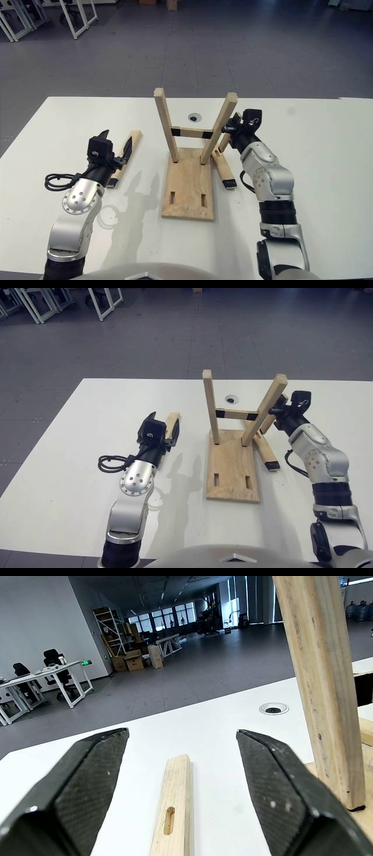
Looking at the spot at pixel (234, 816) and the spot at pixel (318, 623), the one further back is the spot at pixel (234, 816).
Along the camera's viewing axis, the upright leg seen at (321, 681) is 12.6 cm out.
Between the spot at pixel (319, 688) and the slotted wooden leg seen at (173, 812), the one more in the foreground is the spot at pixel (319, 688).
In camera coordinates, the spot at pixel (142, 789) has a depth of 27.0 cm.
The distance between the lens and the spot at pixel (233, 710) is 41.8 cm.
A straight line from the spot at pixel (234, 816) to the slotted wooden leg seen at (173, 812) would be 7.2 cm long.
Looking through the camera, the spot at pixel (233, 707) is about 43.0 cm away.
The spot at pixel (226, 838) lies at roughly 18.6 cm from the camera.
